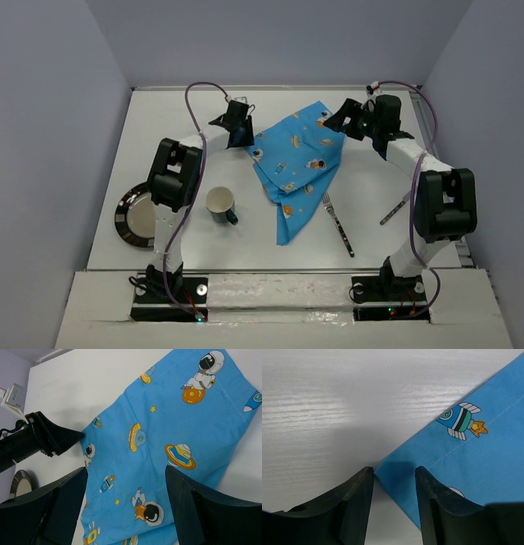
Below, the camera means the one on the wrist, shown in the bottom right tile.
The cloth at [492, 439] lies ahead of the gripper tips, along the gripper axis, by 0.7 inches.
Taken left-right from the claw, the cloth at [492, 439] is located 3.0 inches right.
